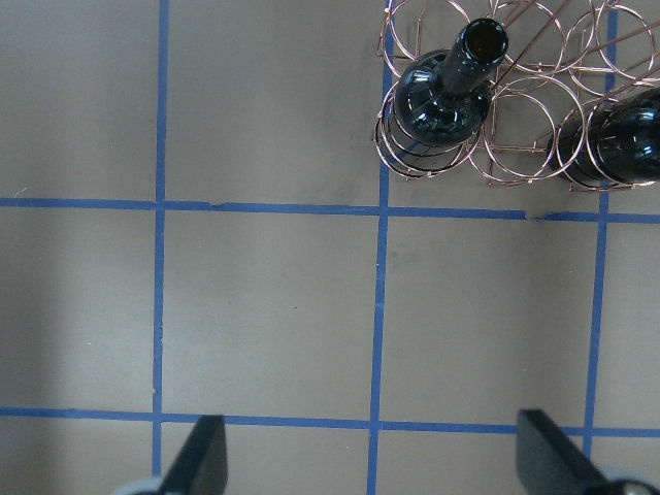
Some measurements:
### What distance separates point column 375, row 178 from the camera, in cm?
51.8cm

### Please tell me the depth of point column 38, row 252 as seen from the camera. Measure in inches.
20.8in

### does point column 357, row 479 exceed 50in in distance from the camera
no

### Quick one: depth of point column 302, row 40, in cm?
50.9cm

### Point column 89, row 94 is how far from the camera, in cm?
51.6cm

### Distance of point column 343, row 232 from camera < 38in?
yes

